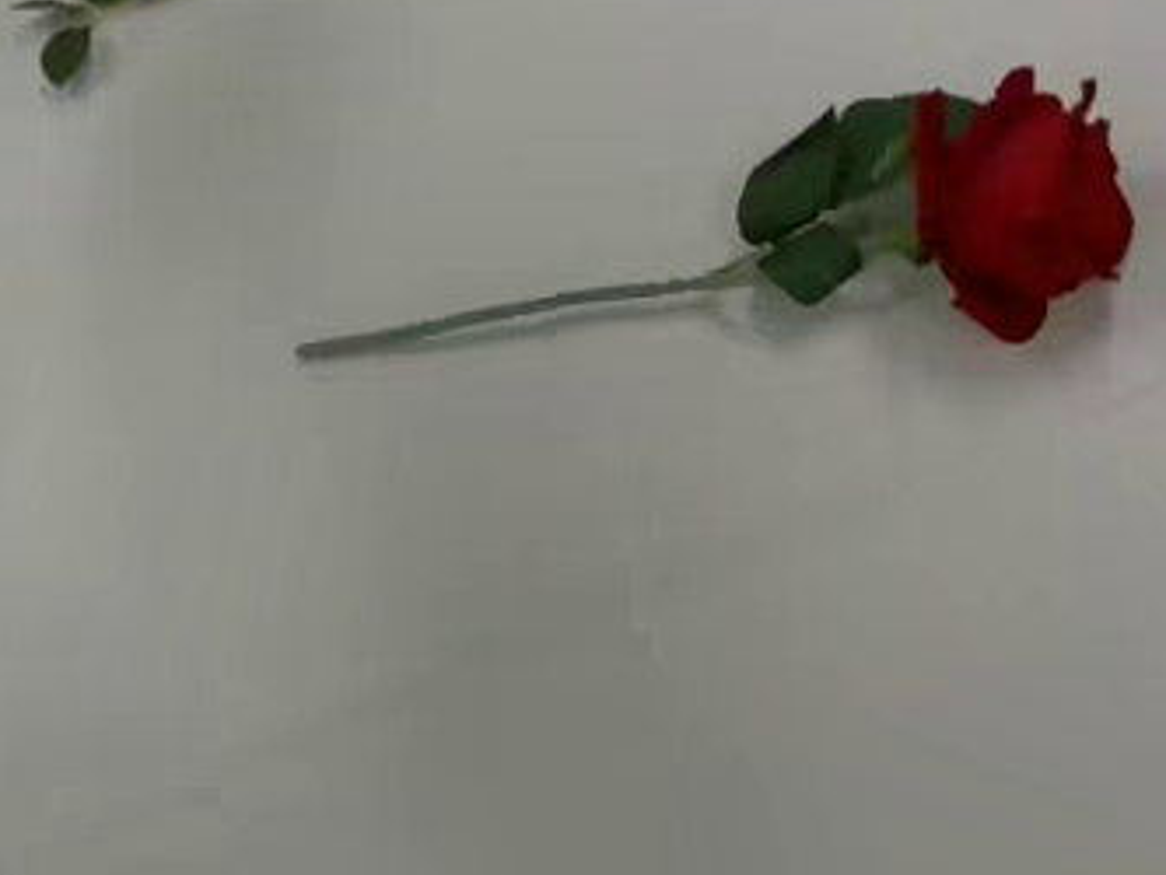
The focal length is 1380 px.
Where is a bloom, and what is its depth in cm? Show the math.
Position in the image: (1031, 204)
Opposite edges: (990, 103), (1050, 305)
Size in pixels = sqrt((1050 - 990)^2 + (305 - 103)^2) = 211 px
Real size: about 6.8 cm
Depth = focal length * real size / size in pixels = 1380 * 6.8 / 211 = 44.5 cm
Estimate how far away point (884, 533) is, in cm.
43.2
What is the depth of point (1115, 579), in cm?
40.4
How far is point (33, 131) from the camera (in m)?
0.687
